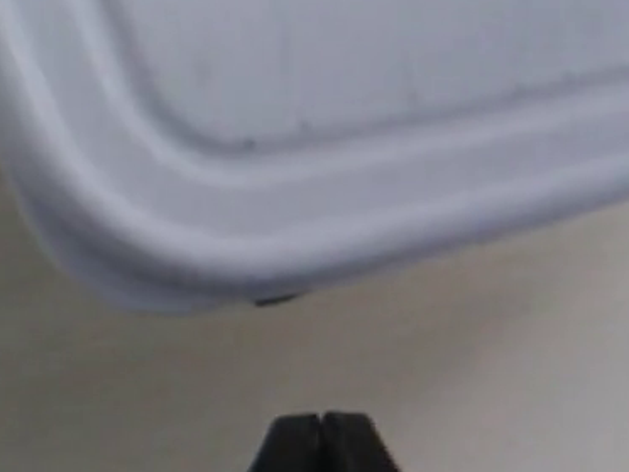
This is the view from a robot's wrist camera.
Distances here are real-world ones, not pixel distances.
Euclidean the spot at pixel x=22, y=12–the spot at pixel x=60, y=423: 3.5 inches
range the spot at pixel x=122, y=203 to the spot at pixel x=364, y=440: 1.8 inches
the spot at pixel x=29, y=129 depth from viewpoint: 3.0 inches
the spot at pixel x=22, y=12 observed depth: 3.0 inches
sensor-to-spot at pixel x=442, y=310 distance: 6.8 inches
